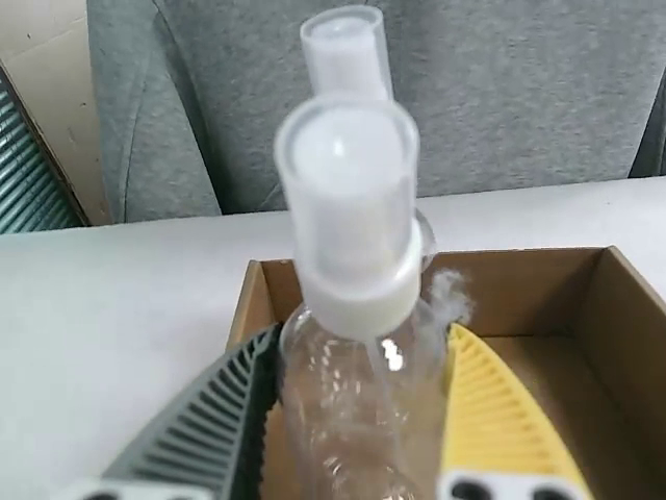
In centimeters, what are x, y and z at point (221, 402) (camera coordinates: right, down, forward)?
(-2.3, 3.1, 9.7)

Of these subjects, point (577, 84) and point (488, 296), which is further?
point (577, 84)

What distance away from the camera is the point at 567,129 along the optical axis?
1.107ft

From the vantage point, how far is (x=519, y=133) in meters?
0.34

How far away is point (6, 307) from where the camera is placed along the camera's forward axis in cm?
29.3

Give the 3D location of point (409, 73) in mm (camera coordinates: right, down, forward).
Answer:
(50, -118, 312)

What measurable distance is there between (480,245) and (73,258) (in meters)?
0.28

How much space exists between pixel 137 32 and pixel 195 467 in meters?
0.30

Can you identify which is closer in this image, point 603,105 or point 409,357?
point 409,357

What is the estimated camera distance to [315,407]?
108mm

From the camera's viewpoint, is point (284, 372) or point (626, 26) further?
point (626, 26)

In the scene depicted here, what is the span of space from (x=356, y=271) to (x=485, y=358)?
0.04m

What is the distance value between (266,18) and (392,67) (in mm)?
86

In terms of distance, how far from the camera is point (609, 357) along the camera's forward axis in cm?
20.3

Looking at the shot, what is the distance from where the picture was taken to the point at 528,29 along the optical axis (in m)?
0.29

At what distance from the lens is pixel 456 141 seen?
34.1 centimetres

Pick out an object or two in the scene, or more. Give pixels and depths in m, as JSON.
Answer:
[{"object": "brown cardboard box", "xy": [520, 281], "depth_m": 0.223}]

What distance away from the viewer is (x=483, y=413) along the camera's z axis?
9.0 cm
